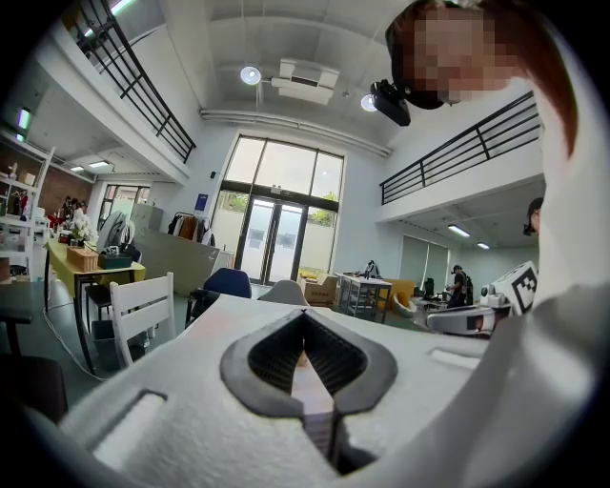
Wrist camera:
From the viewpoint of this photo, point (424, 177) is 265.8 centimetres away.
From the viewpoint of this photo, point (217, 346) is 36.2 centimetres away.
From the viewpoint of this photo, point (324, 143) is 401.4 centimetres away.
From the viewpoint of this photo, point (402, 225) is 440.6 centimetres away.
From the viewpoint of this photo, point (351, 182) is 412.5 centimetres away.
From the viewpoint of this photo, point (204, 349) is 32.6 centimetres away.
